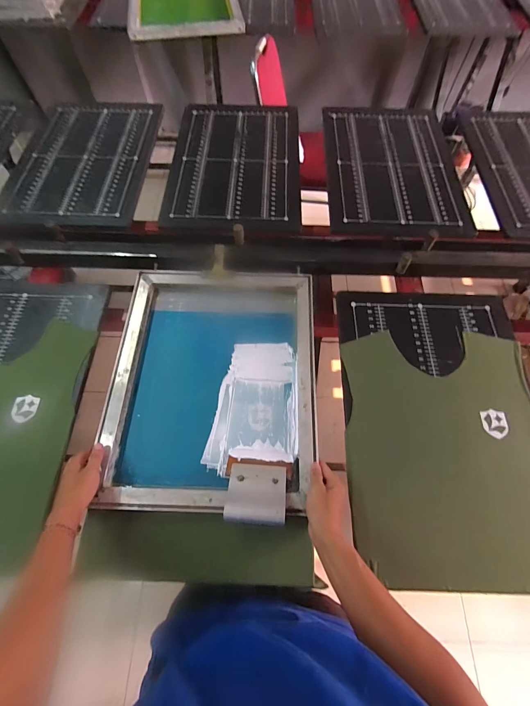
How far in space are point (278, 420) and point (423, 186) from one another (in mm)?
815

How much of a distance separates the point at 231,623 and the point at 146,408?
1.315 feet

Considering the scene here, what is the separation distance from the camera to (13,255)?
0.743 metres

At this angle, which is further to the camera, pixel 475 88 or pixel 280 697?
pixel 475 88

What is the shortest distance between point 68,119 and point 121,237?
56.0 centimetres

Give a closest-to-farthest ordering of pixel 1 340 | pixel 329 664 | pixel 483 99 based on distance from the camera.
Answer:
pixel 329 664
pixel 1 340
pixel 483 99

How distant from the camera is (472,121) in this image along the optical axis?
1003mm

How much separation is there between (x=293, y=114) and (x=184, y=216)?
1.866 ft

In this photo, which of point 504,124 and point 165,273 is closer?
point 165,273

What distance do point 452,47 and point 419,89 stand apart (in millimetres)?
462

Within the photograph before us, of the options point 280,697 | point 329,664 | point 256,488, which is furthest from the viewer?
point 256,488

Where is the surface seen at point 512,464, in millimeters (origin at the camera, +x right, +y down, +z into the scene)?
(475, 215, 603)

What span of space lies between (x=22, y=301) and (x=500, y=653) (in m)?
1.882

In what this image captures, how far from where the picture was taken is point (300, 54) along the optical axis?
1.661 meters

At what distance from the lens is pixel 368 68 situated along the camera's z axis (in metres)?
1.721

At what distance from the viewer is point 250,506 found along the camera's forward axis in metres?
0.520

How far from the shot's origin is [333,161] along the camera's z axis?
3.125ft

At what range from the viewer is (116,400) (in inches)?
24.41

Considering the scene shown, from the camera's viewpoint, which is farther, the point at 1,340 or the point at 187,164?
the point at 187,164

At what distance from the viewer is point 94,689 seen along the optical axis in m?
0.811

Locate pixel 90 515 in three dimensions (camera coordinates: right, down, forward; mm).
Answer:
(-311, 290, 558)

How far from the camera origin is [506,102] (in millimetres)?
1643

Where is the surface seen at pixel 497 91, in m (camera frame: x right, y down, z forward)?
(1.183, -1.329, 1.595)
